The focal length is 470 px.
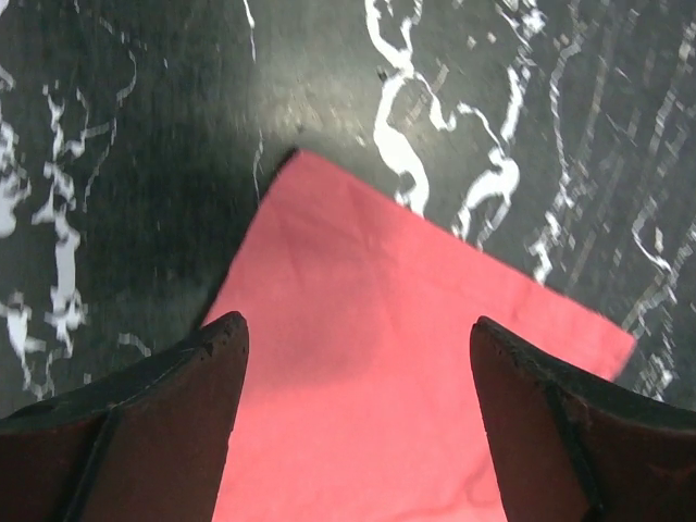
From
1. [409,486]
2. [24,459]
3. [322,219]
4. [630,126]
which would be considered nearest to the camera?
[24,459]

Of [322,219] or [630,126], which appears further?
[630,126]

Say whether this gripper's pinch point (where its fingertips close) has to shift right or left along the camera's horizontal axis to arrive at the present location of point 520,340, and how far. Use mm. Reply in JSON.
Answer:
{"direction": "right", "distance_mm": 40}

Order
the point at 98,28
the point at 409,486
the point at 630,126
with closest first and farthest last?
the point at 98,28
the point at 630,126
the point at 409,486

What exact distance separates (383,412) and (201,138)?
14.0 centimetres

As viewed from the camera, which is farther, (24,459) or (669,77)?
(669,77)

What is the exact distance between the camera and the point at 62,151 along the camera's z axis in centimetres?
14.9

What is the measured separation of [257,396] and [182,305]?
0.167 ft

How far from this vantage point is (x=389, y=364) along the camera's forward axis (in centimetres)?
20.7

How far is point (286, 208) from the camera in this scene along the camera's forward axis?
0.565 feet

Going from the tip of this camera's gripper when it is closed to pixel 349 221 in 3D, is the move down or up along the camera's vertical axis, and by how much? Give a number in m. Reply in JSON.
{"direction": "up", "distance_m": 0.034}

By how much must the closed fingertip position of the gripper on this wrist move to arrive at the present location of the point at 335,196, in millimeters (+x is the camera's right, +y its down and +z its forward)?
(-7, -43, 26)

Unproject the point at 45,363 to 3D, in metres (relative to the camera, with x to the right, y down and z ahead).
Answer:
(-0.108, 0.037, 0.170)

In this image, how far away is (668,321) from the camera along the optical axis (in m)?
0.244

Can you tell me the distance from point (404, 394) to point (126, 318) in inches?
4.76

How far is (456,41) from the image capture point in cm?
16.7

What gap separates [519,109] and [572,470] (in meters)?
0.145

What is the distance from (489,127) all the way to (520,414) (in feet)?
0.391

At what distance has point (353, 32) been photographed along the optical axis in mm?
158

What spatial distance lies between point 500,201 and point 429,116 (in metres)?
0.048

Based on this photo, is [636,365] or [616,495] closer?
[616,495]

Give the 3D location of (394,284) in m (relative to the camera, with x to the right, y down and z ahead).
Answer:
(0.019, 0.010, 0.194)

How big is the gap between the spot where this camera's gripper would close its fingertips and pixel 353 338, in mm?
51

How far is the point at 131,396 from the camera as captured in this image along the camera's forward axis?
82mm

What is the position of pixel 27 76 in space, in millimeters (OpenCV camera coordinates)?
(-94, -54, 140)

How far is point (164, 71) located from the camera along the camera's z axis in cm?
14.8

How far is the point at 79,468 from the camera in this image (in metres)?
0.063
